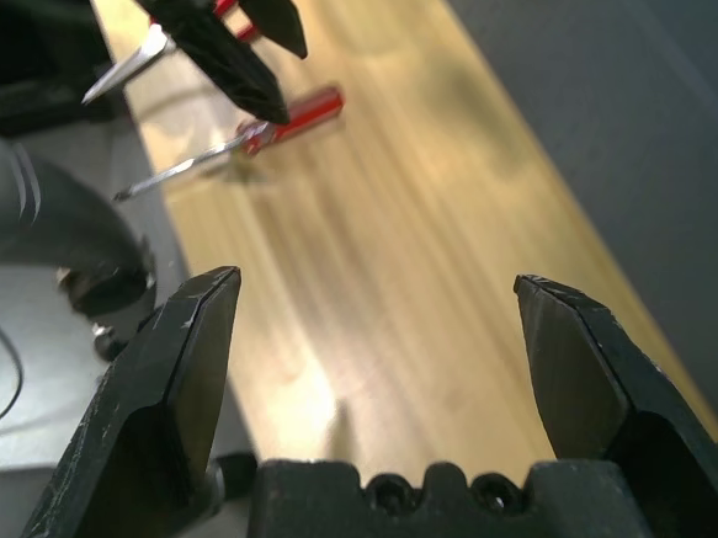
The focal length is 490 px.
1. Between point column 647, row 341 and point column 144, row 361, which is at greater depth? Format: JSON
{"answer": "point column 647, row 341"}
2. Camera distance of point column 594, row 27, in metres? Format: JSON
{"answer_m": 0.317}
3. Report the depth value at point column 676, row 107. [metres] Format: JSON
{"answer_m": 0.289}
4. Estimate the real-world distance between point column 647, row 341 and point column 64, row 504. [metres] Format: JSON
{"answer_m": 0.382}
